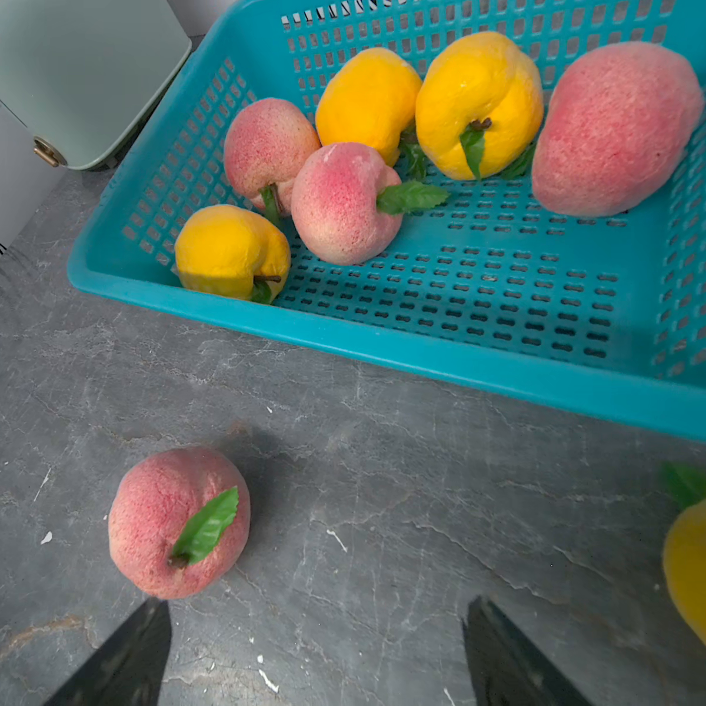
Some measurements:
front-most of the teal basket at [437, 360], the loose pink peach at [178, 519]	the teal basket
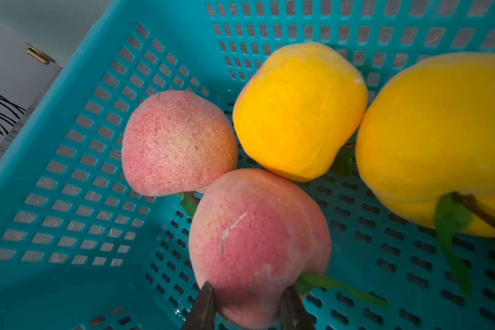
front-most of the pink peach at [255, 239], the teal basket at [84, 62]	the pink peach
